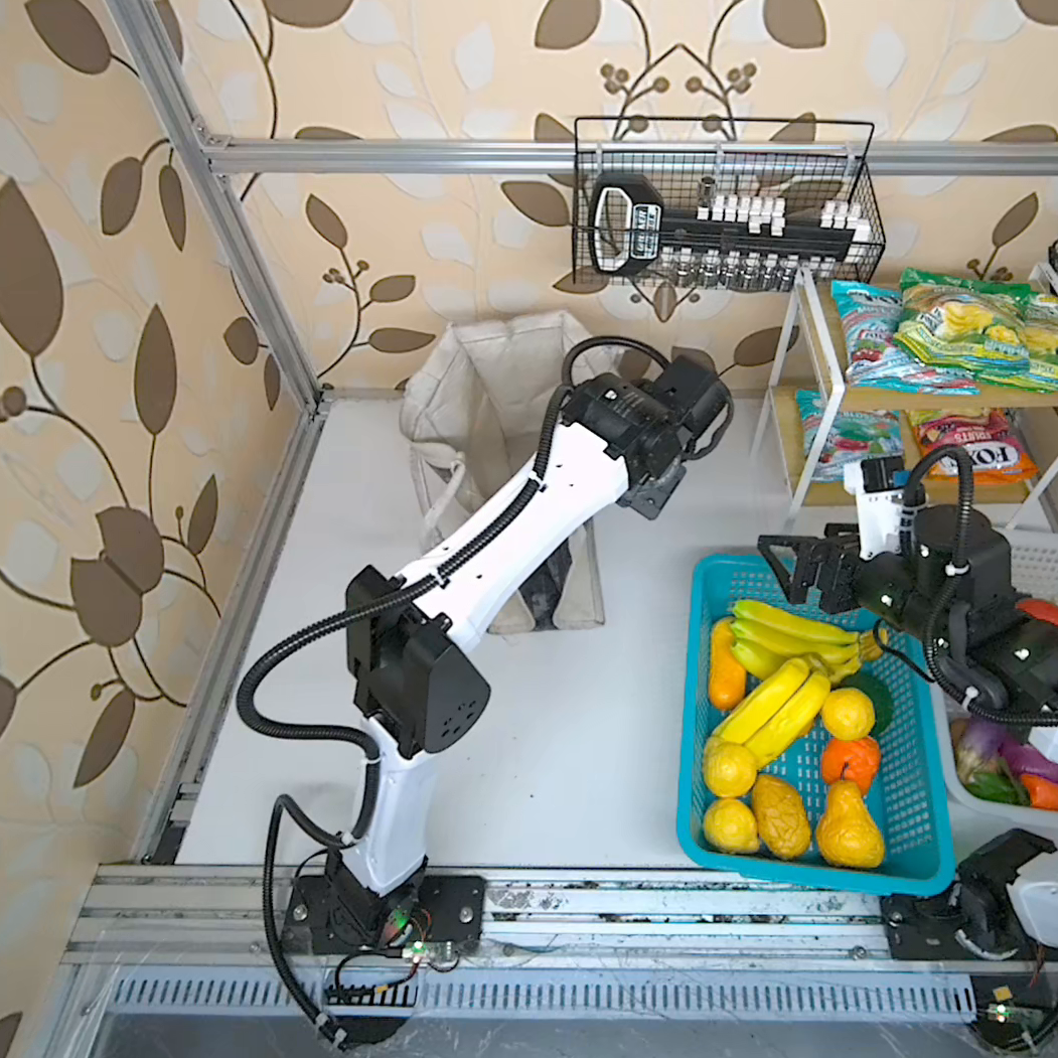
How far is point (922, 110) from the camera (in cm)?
90.2
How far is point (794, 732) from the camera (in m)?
0.797
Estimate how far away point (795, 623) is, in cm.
91.3
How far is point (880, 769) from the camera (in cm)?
82.1
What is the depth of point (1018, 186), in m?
0.982
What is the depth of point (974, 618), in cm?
57.1
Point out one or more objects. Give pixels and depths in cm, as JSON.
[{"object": "green yellow tea packet", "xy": [948, 321], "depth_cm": 75.7}, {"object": "black keyboard toy in basket", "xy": [732, 236], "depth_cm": 84.5}, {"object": "green pepper", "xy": [998, 784], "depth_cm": 77.5}]
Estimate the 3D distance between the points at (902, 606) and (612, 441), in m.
0.299
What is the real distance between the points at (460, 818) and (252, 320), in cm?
76.9
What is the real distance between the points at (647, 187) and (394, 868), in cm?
71.5
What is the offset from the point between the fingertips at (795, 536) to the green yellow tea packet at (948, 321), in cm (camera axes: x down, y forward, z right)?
-22.0, -1.5, 15.3
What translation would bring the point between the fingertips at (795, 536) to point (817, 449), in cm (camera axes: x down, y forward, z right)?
-9.1, 4.0, 3.4
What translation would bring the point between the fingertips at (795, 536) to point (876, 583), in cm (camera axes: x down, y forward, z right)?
3.2, -11.2, 4.4
